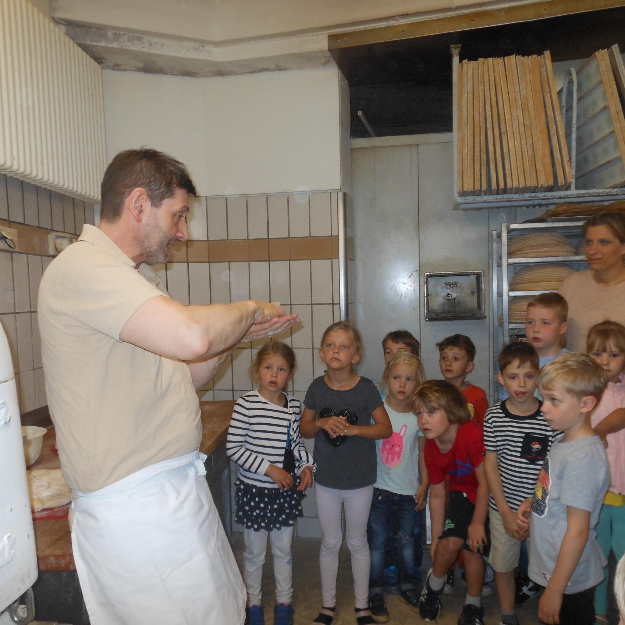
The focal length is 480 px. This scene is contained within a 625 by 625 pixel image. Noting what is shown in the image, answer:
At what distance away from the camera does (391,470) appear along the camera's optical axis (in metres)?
2.38

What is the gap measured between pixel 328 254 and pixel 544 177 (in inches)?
49.2

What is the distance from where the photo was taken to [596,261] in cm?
230

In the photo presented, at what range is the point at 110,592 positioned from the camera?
125 centimetres

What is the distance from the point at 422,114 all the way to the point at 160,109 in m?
2.06

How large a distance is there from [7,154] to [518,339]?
260cm

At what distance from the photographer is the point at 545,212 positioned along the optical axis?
304 centimetres

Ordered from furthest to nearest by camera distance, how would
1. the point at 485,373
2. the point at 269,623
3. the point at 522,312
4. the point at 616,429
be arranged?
the point at 485,373
the point at 522,312
the point at 269,623
the point at 616,429

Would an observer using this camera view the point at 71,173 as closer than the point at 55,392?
No

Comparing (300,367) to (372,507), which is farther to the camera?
(300,367)

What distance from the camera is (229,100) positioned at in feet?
9.83

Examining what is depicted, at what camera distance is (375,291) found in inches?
134

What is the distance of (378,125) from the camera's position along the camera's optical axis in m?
4.18

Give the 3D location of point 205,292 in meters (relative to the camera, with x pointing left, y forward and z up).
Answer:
(0.68, 3.07, 0.13)

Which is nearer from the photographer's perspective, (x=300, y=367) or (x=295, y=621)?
(x=295, y=621)

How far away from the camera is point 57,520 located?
1.51m

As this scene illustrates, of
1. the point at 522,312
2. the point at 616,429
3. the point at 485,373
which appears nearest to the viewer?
the point at 616,429

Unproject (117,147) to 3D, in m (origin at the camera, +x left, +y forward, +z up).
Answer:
(1.20, 2.96, 1.01)

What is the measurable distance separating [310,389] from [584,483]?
4.14ft

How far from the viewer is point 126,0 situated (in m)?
2.58

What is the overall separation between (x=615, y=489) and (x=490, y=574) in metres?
0.84

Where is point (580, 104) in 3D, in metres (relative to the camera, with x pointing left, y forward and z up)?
(-1.50, 2.71, 1.17)

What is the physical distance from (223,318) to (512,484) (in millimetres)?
1519
